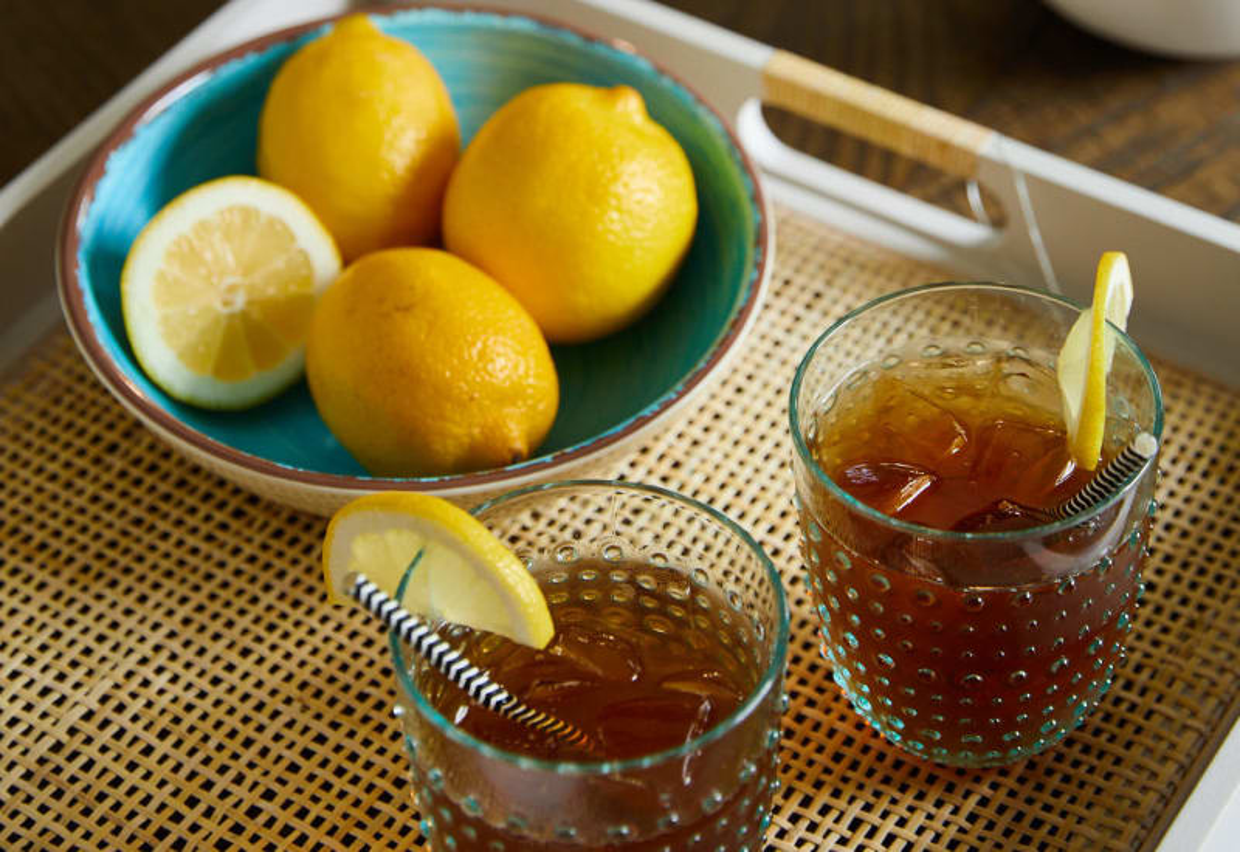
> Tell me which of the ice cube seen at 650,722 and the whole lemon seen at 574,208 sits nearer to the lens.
It looks like the ice cube is nearer.
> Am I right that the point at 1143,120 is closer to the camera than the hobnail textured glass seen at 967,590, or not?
No.
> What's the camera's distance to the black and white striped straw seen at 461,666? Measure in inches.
Depth: 18.2 inches.
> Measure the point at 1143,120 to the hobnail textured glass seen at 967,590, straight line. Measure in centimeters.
roughly 36.2 centimeters
